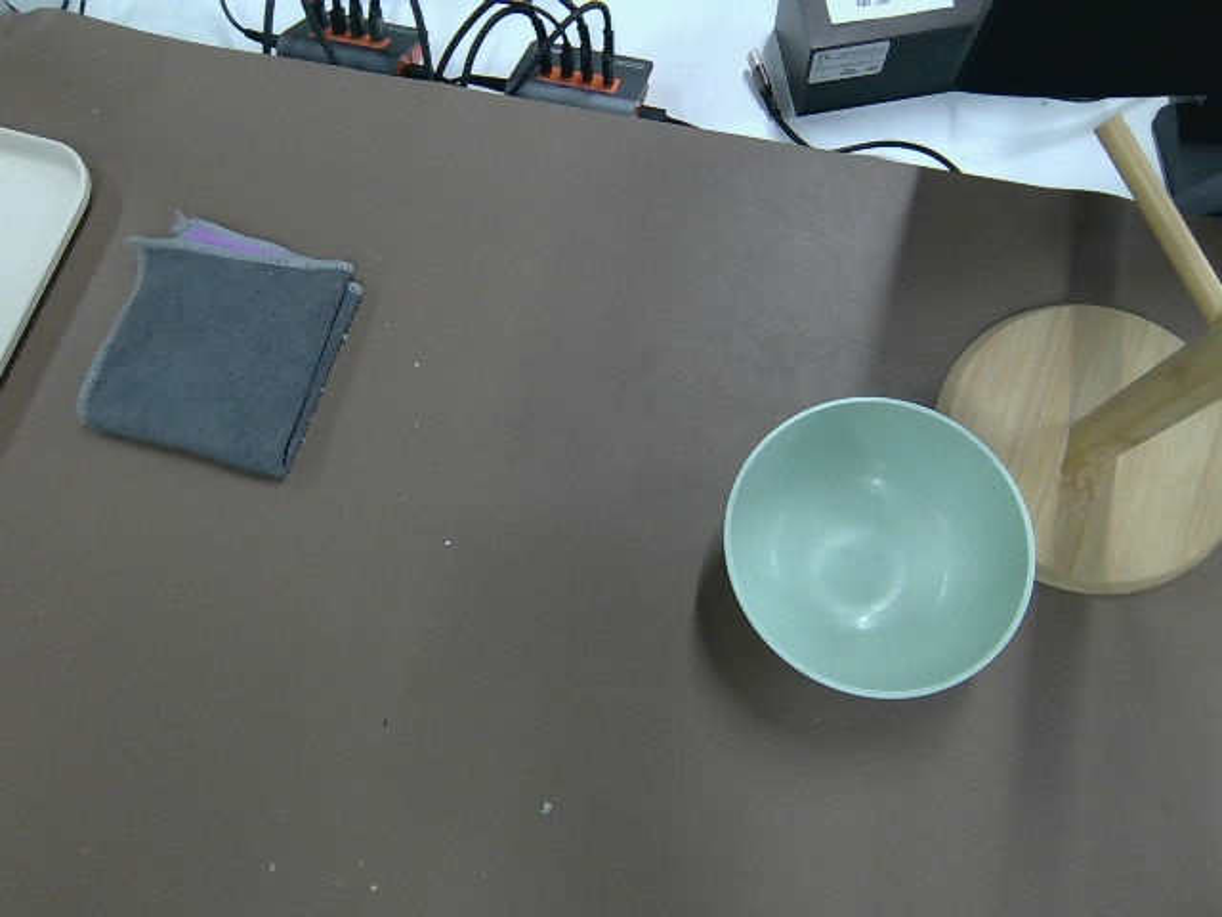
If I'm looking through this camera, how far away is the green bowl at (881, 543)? I'd say 435 millimeters.
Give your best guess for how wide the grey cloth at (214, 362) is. Something like 125 millimeters.
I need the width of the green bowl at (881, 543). Looks like 134 millimeters.
